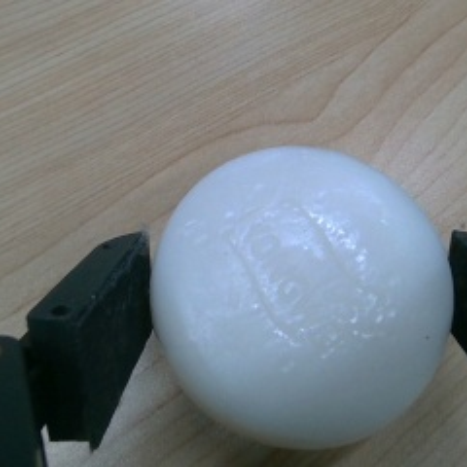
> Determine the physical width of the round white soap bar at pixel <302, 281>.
To fit around the round white soap bar at pixel <302, 281>, the fingers should spread 5.5cm.
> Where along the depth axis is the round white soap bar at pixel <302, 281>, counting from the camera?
The distance from the camera to the round white soap bar at pixel <302, 281> is 7.2cm.
